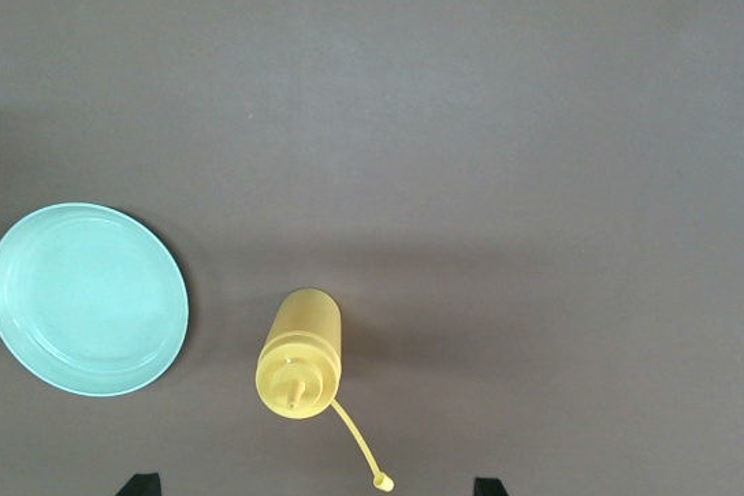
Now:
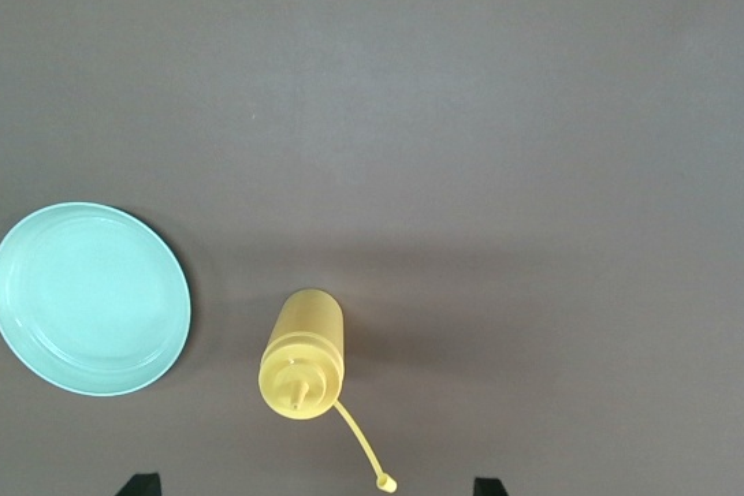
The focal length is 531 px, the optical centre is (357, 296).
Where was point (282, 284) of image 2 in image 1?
[280, 284]
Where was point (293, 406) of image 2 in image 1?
[290, 405]
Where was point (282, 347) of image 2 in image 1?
[279, 347]
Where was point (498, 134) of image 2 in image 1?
[495, 133]
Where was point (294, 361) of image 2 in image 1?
[291, 360]
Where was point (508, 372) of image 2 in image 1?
[506, 370]
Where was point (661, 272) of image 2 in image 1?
[658, 270]
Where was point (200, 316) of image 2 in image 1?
[198, 316]
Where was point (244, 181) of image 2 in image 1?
[241, 180]
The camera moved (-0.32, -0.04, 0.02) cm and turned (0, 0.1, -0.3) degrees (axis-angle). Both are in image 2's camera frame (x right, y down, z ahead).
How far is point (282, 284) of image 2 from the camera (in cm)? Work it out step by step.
Same point in image 1: (280, 284)
Lens distortion: small
With the camera's turn undone = (280, 284) rotated by (0, -0.1, 0.3) degrees = (279, 284)
Shift in x = 279 - 282 = -3 px, too small to triangulate
Depth by eye: about 54.2 cm
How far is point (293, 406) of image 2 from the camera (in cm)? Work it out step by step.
Same point in image 1: (290, 405)
Lens distortion: small
With the camera's turn undone = (290, 405) rotated by (0, -0.1, 0.3) degrees = (288, 405)
Shift in x = 288 - 293 = -5 px, too small to triangulate
Depth by eye: about 39.2 cm
